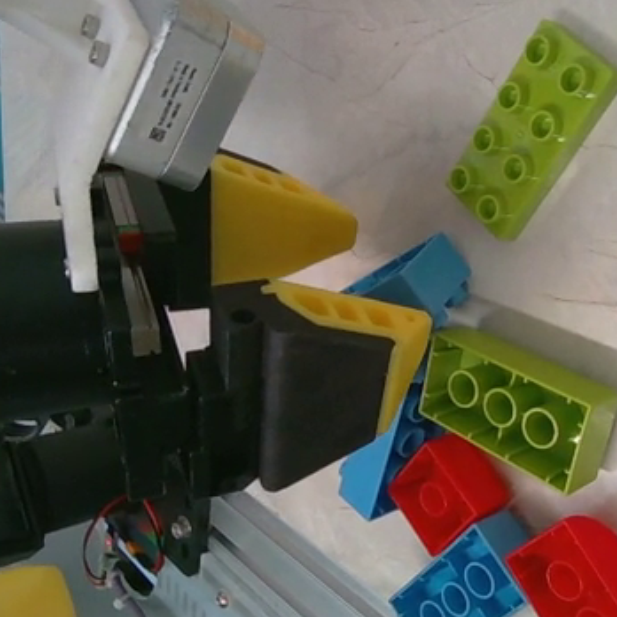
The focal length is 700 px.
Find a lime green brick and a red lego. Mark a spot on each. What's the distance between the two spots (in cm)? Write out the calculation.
Lime green brick: at (513, 403), depth ≈ 22.3 cm
Red lego: at (596, 600), depth ≈ 21.3 cm
Offset in the image plane ≈ 6.4 cm
Depth offset = 22.3 − 21.3 = 1.0 cm
Straight-line distance = √(offset in the image plane² + depth offset²) = √(6.4² + 1.0²) = 6.5 cm
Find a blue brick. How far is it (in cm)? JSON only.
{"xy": [461, 594], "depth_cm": 25.8}
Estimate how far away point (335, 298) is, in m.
0.197
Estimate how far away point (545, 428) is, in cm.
22.2
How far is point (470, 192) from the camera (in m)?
0.240
